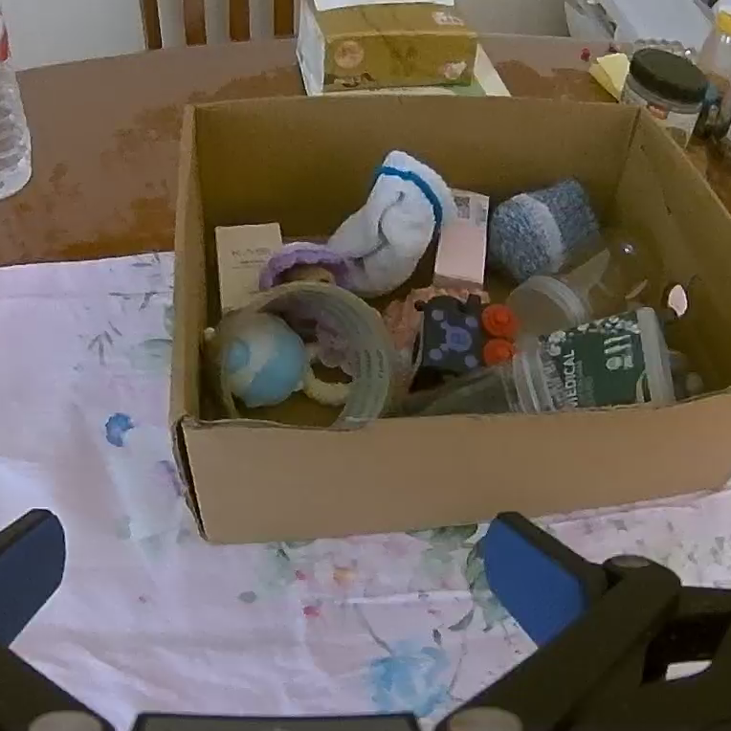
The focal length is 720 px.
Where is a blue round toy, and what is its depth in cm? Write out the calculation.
Pixel: (259, 359)
Edge pixels: (217, 362), (308, 353)
Apparent size = √((308 - 217)² + (362 - 353)²) = 91 px
Actual size ≈ 4.8 cm
Depth = focal length × actual size / apparent size = 720 × 4.8 / 91 = 38.0 cm
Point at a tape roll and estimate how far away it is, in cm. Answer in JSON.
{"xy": [361, 366], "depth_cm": 34.8}
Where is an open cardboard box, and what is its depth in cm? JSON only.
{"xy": [475, 483], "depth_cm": 29.2}
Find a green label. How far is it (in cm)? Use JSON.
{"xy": [593, 364], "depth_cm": 31.7}
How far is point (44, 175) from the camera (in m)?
0.527
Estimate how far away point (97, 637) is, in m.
0.299
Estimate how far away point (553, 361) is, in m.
0.329
